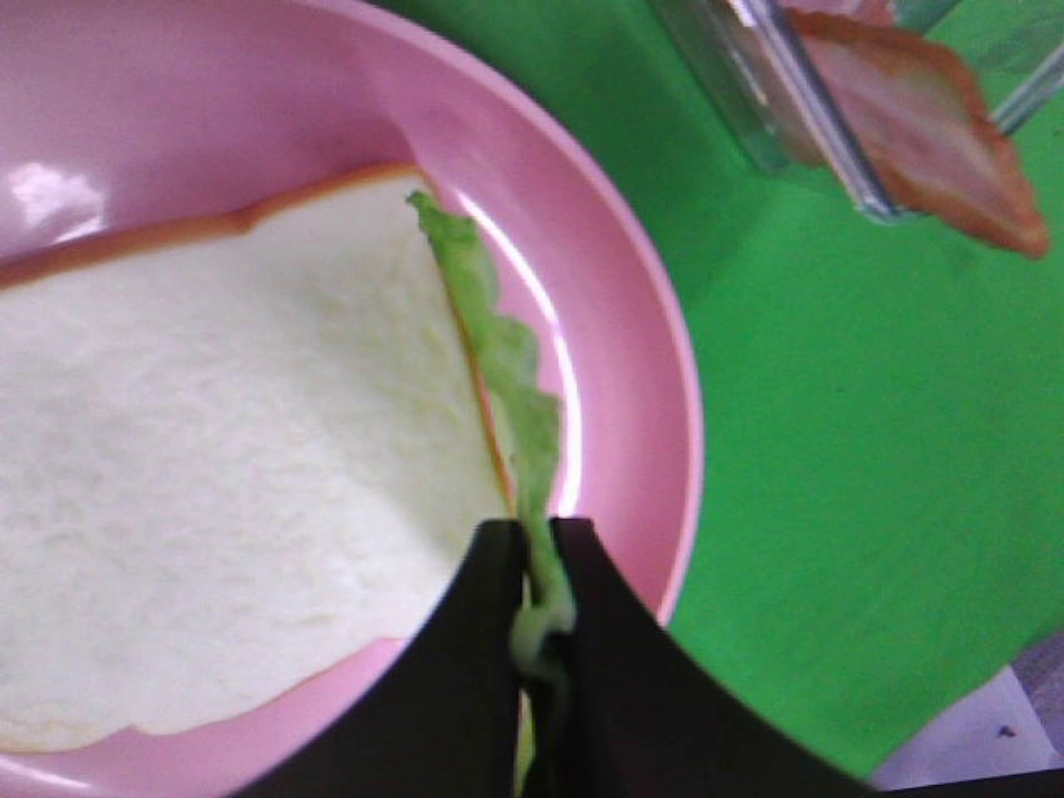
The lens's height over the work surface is 7.4 inches.
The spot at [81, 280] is 1.0 inches above the work surface.
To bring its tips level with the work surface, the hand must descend 3.4 inches.
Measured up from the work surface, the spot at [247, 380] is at 1.0 inches.
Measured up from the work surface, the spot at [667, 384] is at 1.1 inches.
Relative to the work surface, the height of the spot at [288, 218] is 1.0 inches.
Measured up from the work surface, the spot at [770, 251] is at 0.0 inches.
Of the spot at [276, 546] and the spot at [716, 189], the spot at [716, 189] is lower.
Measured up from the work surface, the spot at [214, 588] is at 1.0 inches.
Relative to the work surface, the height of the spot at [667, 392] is 1.0 inches.
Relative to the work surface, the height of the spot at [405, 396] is 1.0 inches.
